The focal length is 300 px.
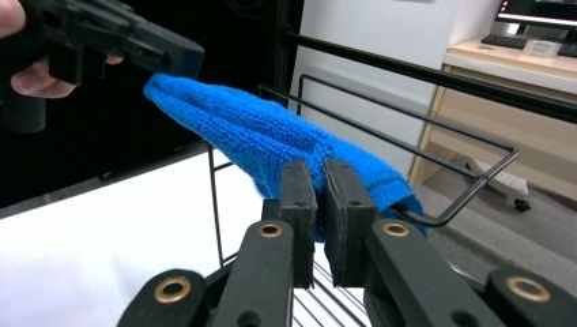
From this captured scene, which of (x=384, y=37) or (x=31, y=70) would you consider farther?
(x=384, y=37)

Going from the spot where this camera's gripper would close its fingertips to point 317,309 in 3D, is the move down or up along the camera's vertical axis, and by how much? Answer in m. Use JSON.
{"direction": "down", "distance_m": 0.174}

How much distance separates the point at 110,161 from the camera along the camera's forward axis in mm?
1489

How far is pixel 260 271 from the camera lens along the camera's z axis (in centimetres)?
5.5

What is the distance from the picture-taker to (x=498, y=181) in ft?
4.957

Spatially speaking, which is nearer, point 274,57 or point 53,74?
point 53,74

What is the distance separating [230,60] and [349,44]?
61.9cm

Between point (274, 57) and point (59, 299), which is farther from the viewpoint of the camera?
point (274, 57)

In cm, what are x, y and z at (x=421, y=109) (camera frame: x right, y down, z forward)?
(60.8, -24.4, 134.5)

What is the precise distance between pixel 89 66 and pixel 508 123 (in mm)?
1361

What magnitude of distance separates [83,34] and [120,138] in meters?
1.491

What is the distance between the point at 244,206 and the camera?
0.516 m

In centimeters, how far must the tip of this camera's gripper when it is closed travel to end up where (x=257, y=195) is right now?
43.6

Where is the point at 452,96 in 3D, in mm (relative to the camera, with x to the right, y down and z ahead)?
(701, -286, 1254)

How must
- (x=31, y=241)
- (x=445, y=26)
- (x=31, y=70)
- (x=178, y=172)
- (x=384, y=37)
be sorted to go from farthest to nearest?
(x=384, y=37) → (x=445, y=26) → (x=178, y=172) → (x=31, y=241) → (x=31, y=70)

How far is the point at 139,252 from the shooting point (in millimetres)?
423

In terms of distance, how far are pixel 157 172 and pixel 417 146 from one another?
1222 mm

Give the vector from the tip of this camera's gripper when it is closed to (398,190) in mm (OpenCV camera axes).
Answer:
(30, 3, -8)

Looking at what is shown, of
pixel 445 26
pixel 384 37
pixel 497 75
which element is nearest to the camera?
pixel 497 75

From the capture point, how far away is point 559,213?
147.5 centimetres

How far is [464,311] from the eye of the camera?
0.048 metres

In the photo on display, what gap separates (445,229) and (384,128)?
22.09 inches

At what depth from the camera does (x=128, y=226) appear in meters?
0.464

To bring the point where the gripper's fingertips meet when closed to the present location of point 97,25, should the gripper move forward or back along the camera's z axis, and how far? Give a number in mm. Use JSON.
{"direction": "forward", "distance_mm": 52}

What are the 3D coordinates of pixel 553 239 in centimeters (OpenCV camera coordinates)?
(119.8, 34.3, 132.7)

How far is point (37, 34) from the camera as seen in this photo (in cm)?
16.6

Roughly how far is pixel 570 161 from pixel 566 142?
7.2 cm
